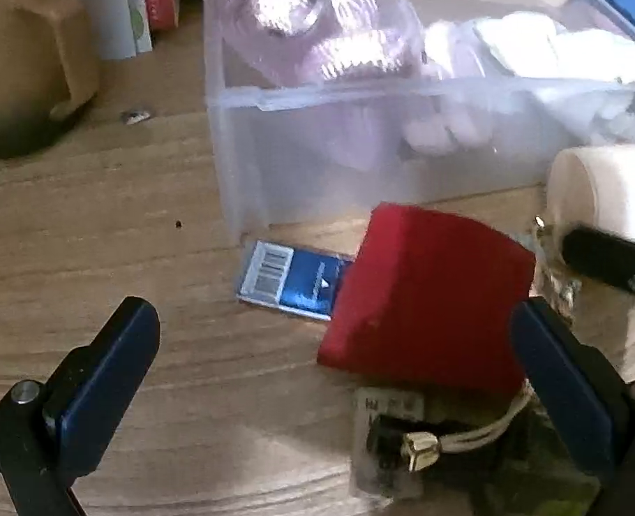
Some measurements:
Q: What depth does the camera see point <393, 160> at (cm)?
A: 15.9 cm.
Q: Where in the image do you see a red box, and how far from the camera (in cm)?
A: <426, 294>, 15.1 cm
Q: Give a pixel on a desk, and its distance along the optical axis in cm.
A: <195, 461>, 13.5 cm
